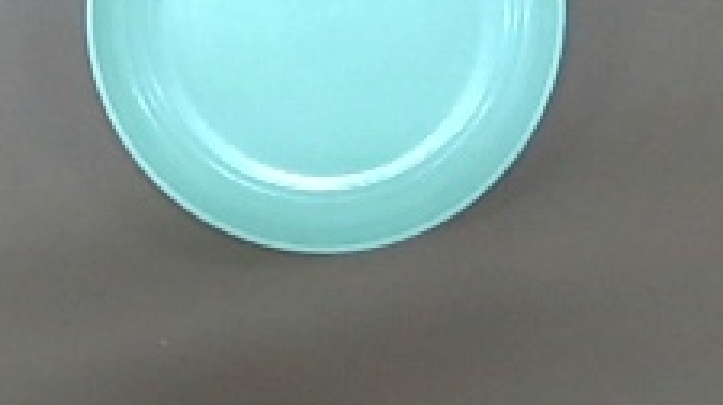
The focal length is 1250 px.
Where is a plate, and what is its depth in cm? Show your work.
Pixel: (329, 1)
Opposite edges: (88, 12), (563, 12)
Apparent span = 563 - 88 = 475 px
Actual span ≈ 19.6 cm
Distance from the camera = focal length · actual span / apparent span = 1250 · 19.6 / 475 = 51.6 cm
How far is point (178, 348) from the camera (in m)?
0.56
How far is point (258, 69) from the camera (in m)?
0.53
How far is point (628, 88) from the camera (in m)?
0.54
